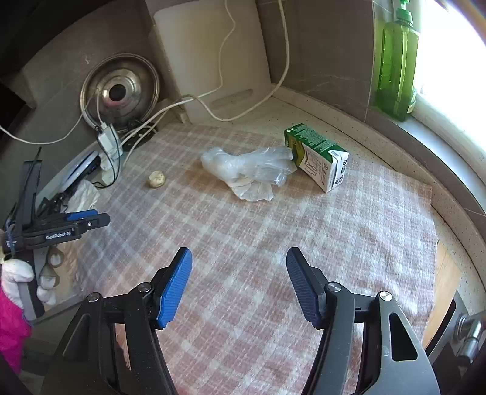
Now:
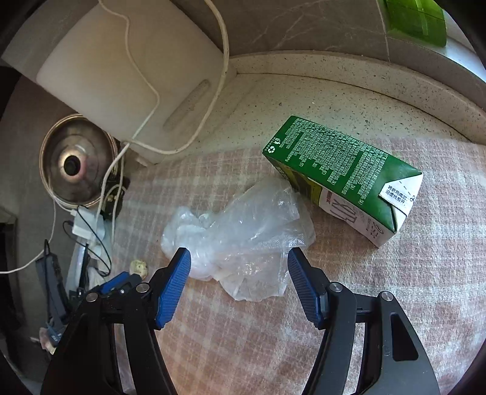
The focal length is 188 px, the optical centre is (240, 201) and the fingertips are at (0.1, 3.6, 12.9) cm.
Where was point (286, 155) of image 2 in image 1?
[295, 134]
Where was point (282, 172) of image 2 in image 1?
[288, 144]
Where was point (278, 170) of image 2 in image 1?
[286, 143]
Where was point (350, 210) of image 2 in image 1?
[314, 168]
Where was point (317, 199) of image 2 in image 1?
[300, 163]
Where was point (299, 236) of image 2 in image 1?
[289, 167]
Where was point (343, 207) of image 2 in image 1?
[311, 167]
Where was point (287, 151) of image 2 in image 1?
[295, 133]
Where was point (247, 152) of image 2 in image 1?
[266, 137]
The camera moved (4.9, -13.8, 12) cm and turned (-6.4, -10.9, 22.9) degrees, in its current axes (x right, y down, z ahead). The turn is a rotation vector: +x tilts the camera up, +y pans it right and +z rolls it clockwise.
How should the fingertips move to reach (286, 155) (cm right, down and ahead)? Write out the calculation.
Same point in image 1: (295, 134)
Lens distortion: too large to triangulate
Depth ≈ 12.0 cm
Right of the camera ≈ 3.1 cm
Down from the camera ≈ -3.1 cm
From the fingertips = (right, down, depth) - fingertips = (3.1, -3.1, 12.0) - (0.1, 3.6, 12.9) = (3.0, -6.7, -0.9) cm
Between the fingers? no
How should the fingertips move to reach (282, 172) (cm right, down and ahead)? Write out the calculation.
Same point in image 1: (288, 144)
Lens distortion: too large to triangulate
Depth ≈ 14.7 cm
Right of the camera ≈ 3.4 cm
Down from the camera ≈ -2.4 cm
From the fingertips = (right, down, depth) - fingertips = (3.4, -2.4, 14.7) - (0.1, 3.6, 12.9) = (3.3, -6.0, 1.8) cm
Between the fingers? no
